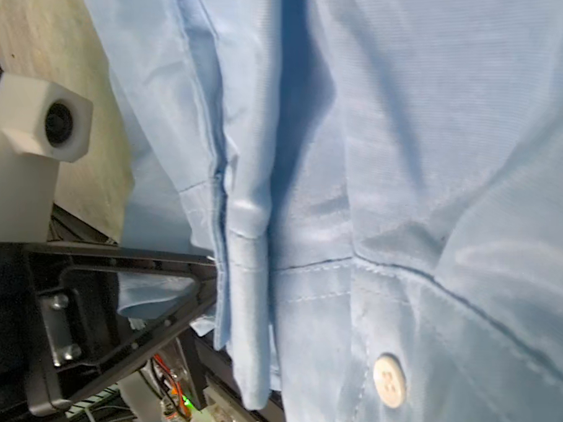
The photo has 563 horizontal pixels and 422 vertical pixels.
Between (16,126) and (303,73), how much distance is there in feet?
0.514

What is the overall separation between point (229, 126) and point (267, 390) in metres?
0.097

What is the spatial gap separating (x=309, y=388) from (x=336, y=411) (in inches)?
0.76

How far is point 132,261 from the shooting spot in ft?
0.696

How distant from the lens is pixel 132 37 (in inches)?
7.67

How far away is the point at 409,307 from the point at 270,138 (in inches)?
2.51

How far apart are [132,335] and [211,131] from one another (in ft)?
0.330

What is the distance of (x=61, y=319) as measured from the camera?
20.4 cm

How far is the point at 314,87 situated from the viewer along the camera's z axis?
0.380ft

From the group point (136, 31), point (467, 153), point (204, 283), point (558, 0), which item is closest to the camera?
point (558, 0)

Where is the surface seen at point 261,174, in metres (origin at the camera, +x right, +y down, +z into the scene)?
(-0.004, -0.011, 0.141)

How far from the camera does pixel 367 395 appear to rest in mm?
120

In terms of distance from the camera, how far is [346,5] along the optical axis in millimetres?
92

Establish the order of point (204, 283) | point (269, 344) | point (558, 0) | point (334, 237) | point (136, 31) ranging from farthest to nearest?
point (204, 283), point (136, 31), point (269, 344), point (334, 237), point (558, 0)

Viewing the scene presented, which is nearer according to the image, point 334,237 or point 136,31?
point 334,237

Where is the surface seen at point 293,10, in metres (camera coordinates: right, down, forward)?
(0.004, -0.047, 0.111)

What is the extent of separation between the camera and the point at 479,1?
0.068m

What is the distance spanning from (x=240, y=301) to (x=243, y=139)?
58 mm

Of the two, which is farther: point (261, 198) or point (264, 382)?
point (264, 382)

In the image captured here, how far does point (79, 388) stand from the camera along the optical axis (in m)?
0.200

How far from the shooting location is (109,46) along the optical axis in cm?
20.7

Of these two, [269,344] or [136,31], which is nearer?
[269,344]

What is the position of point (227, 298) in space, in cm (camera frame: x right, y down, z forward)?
(-2.0, 3.5, 18.8)
